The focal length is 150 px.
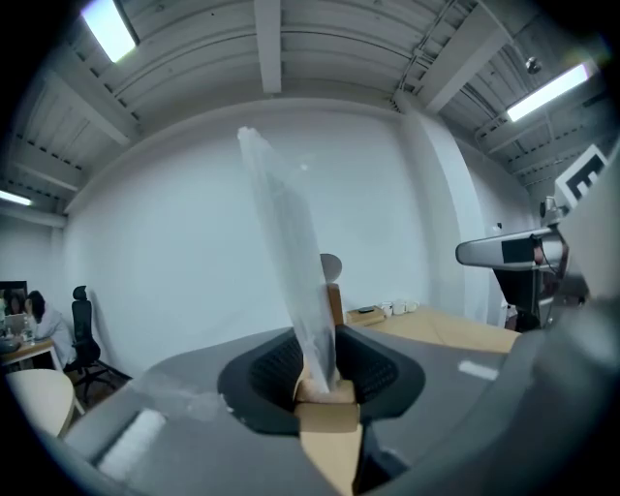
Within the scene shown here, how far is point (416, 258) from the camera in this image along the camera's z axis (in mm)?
1026

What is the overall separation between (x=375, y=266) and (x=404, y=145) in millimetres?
1233

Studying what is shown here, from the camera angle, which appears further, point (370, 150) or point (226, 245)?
point (370, 150)

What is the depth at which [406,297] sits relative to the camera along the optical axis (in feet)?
3.26

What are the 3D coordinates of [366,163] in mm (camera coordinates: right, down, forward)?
(428, -715, 1033)

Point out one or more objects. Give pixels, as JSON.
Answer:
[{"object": "clear sheet", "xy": [291, 271]}]

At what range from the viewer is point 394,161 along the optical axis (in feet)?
3.51

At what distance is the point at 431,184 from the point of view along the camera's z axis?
1011 mm

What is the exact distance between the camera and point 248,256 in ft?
2.94

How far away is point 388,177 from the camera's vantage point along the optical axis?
1.05 m

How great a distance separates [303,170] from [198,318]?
130.4cm

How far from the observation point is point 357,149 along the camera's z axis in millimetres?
1035

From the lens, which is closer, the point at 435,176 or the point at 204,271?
the point at 204,271

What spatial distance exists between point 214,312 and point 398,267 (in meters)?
1.35

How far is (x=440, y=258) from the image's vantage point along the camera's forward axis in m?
1.02

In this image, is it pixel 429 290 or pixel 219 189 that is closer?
pixel 219 189

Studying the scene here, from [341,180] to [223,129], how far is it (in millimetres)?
1126

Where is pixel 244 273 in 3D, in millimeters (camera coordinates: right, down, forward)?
(-442, 139, 886)
